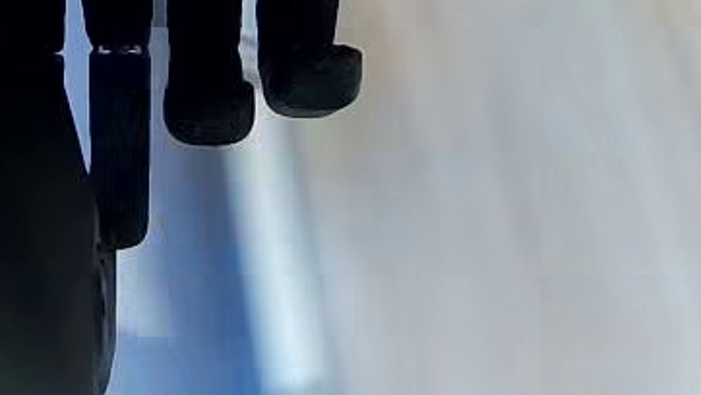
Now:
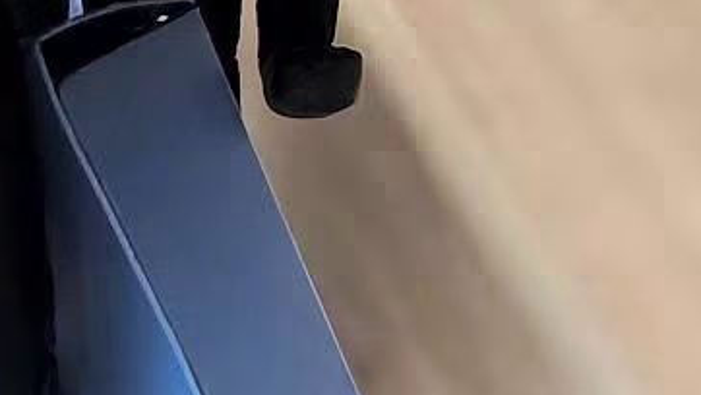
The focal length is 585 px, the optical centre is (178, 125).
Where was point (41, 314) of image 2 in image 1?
on the gripper
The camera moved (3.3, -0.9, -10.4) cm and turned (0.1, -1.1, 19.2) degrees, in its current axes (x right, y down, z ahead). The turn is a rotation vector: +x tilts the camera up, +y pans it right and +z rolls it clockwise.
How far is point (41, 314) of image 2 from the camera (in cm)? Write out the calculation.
Match in image 1: it moves with the camera, so can't triangulate
Depth by eye ≈ 7.5 cm
